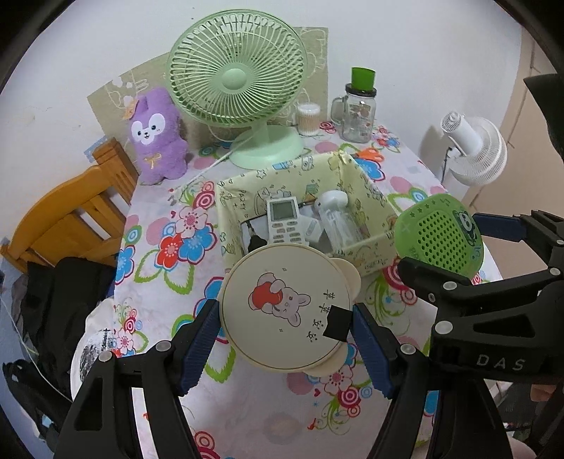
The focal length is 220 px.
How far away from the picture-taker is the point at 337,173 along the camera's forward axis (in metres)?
0.31

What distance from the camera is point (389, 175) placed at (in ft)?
1.31

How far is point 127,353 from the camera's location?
247 mm

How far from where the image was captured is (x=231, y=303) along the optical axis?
11.4 centimetres

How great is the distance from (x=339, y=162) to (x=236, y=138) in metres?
0.30

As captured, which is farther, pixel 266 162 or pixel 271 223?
pixel 266 162

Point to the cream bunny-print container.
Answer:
(282, 307)

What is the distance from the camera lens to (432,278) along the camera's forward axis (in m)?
0.09

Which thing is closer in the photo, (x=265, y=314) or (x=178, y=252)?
(x=265, y=314)

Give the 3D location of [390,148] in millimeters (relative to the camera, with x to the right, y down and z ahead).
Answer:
(264, -242, 452)

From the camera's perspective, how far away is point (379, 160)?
426 millimetres

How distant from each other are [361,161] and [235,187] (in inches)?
11.70

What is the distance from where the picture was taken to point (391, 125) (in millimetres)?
591

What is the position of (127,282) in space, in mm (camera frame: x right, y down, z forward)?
(-284, 65, 315)

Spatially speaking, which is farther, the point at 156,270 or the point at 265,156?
the point at 265,156

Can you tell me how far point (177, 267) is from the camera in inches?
12.78

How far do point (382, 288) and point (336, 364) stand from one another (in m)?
0.21

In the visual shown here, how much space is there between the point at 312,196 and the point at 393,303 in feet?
0.67
